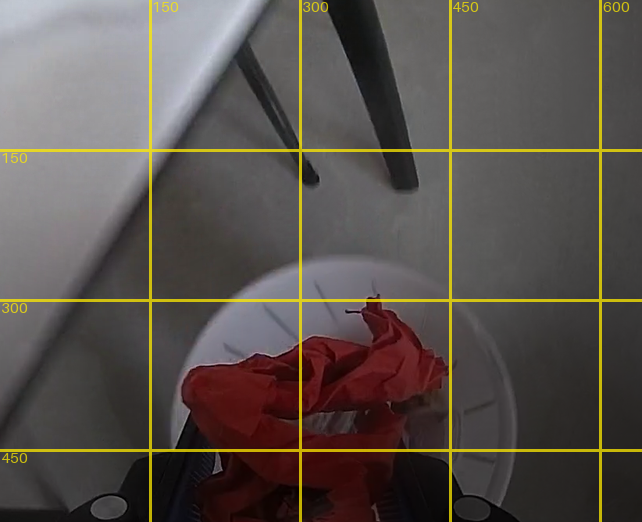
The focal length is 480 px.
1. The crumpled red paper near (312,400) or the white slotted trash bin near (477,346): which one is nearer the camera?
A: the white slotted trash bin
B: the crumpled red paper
B
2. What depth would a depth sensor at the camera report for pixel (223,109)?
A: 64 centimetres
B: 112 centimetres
B
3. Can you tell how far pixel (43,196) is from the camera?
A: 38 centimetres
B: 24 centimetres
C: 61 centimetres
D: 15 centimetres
D
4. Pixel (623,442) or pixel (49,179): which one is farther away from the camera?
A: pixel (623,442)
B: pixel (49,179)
A
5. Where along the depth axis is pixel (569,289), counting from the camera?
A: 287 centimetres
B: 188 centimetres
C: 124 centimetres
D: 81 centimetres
D
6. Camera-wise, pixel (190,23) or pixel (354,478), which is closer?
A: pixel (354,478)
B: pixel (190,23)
A
